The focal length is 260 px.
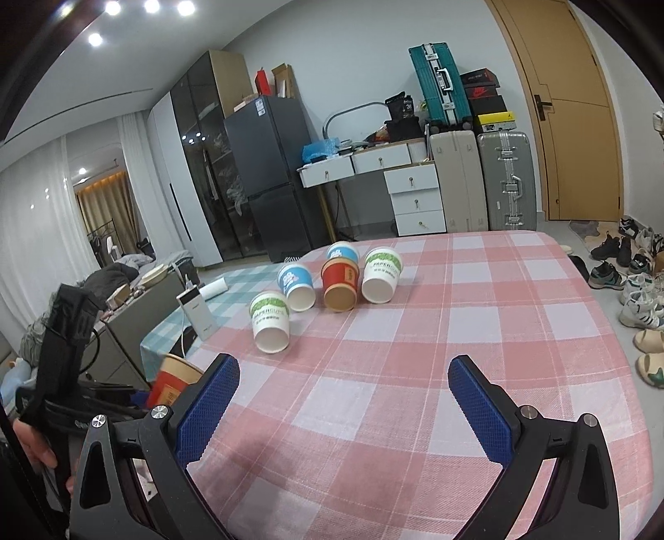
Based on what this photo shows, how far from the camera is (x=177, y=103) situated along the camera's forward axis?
1886mm

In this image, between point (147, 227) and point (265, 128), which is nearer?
point (265, 128)

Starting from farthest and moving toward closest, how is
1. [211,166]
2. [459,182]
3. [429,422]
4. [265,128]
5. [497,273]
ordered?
[211,166] → [265,128] → [459,182] → [497,273] → [429,422]

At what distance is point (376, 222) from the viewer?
7.760ft

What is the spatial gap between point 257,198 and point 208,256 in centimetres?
125.0

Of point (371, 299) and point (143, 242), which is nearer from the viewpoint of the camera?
point (371, 299)

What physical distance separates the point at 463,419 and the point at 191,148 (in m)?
3.137

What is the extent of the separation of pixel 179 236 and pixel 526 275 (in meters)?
3.597

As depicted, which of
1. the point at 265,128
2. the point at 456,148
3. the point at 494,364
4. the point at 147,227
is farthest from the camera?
the point at 147,227

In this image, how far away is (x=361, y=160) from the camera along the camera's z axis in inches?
63.82

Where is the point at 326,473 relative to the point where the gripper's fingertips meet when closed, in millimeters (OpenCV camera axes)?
(-16, 140, 63)

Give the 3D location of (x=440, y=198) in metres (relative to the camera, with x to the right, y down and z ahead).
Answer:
(0.661, -0.589, 1.566)

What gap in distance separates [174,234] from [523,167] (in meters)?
3.719

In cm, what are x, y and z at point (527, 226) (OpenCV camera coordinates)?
(124.5, -39.7, 135.4)

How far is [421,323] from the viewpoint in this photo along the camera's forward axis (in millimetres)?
354

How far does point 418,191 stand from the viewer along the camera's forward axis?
1601mm

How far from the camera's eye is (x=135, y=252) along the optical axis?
11.490 feet

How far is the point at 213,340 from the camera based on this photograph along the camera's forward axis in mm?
469

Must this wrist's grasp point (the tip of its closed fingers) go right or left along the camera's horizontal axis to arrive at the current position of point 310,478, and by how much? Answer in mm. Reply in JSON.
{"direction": "left", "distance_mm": 32}

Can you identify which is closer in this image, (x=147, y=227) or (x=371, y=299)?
(x=371, y=299)

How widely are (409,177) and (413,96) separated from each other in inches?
33.00

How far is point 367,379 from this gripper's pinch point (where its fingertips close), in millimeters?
180

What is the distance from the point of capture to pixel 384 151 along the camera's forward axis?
153.8cm

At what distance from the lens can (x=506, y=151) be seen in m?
1.182

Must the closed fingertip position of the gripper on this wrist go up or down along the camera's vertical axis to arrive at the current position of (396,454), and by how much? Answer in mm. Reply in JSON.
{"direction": "down", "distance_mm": 119}

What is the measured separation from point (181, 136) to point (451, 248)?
3.086 metres

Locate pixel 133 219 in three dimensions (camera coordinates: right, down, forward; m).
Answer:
(-3.891, -1.227, 3.431)
